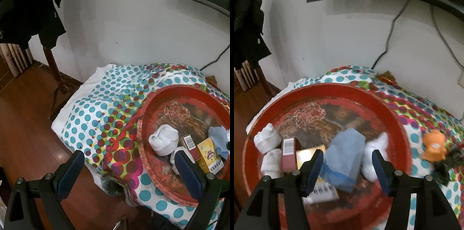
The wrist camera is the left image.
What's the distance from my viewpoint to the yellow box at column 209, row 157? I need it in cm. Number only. 18.4
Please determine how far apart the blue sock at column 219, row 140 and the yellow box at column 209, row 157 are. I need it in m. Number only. 0.054
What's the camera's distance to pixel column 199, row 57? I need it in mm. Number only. 345
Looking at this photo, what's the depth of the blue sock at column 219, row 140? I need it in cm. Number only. 19.4
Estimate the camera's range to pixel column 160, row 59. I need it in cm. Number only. 48.0
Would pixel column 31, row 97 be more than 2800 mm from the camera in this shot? nope
